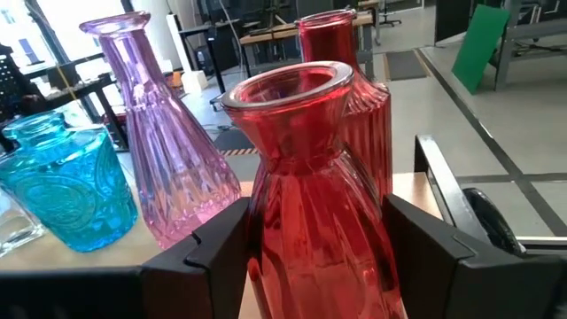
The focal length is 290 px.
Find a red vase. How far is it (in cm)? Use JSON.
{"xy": [322, 267], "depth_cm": 8.0}
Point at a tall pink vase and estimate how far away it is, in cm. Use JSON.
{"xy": [188, 184], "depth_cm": 17.6}
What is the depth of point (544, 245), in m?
0.29
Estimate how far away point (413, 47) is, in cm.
452.1
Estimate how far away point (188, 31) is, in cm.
286.6
